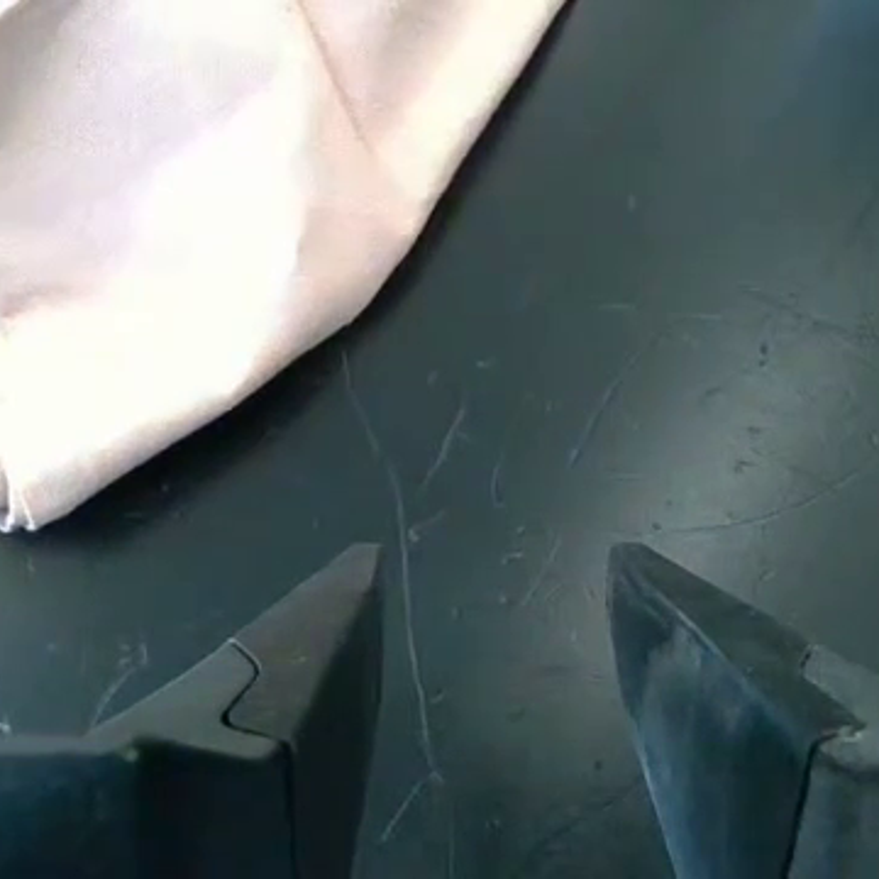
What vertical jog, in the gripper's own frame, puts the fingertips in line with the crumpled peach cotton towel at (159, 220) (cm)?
You'd move 4.1 cm up.
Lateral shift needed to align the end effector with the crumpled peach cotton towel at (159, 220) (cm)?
About 7.8 cm to the left, I think.
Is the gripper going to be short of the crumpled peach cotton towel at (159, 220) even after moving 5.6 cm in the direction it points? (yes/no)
yes
